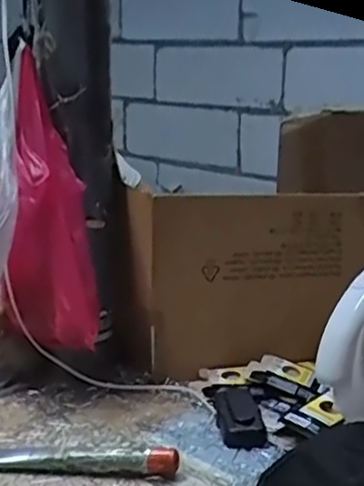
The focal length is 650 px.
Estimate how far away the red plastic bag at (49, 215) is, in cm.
75.2
